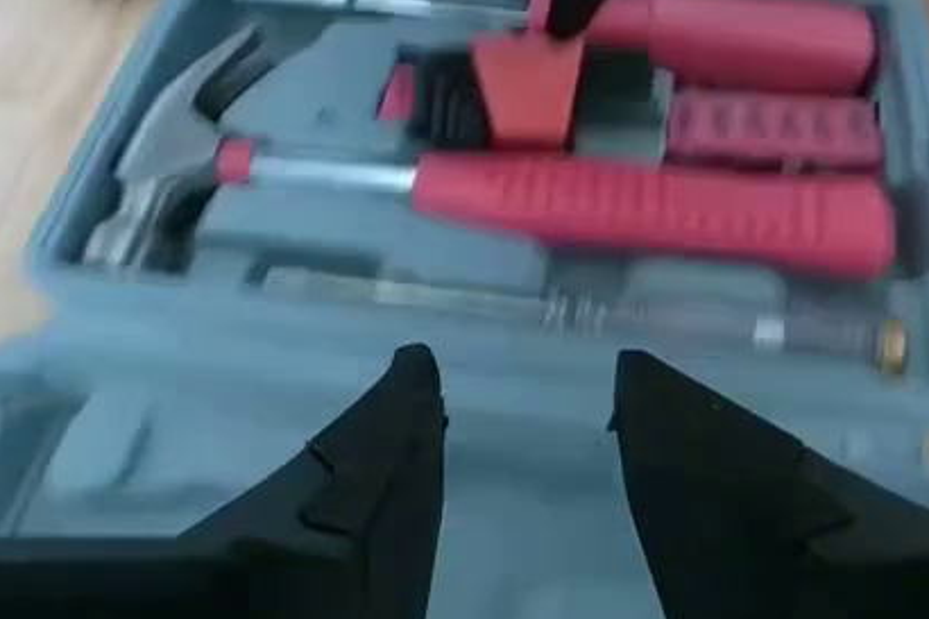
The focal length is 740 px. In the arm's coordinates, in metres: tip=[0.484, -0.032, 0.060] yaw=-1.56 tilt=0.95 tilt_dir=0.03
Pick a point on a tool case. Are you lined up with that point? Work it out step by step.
Tool case: pixel (132, 413)
Going straight down, the gripper lands at: (532, 489)
Gap right in the picture ≈ -0.089 m
Gap up in the picture ≈ 0.020 m
Picture right, in the arm's axes = (cos(yaw), sin(yaw)) = (cos(-1.56), sin(-1.56)) = (0.011, -1.000)
Picture up, in the arm's axes = (-sin(yaw), cos(yaw)) = (1.000, 0.011)
Move = gap right × picture right + gap up × picture up = -0.089 × (0.011, -1.000) + 0.020 × (1.000, 0.011) = (0.019, 0.089) m
Goal = tip + move = (0.484, -0.032) + (0.019, 0.089) = (0.503, 0.057) m
Length of the move = √(0.019² + 0.089²) = 0.091 m
Lined up (within 0.02 m)? 0.091 ≥ 0.02, so no
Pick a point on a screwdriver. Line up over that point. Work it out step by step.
Screwdriver: pixel (762, 41)
Going straight down, the gripper lands at: (532, 489)
Gap right in the picture ≈ 0.063 m
Gap up in the picture ≈ 0.105 m
Picture right, in the arm's axes = (cos(yaw), sin(yaw)) = (cos(-1.56), sin(-1.56)) = (0.011, -1.000)
Picture up, in the arm's axes = (-sin(yaw), cos(yaw)) = (1.000, 0.011)
Move = gap right × picture right + gap up × picture up = 0.063 × (0.011, -1.000) + 0.105 × (1.000, 0.011) = (0.106, -0.062) m
Goal = tip + move = (0.484, -0.032) + (0.106, -0.062) = (0.590, -0.094) m
Length of the move = √(0.106² + (-0.062)²) = 0.123 m
Already lined up (within 0.02 m)? 0.123 ≥ 0.02, so no
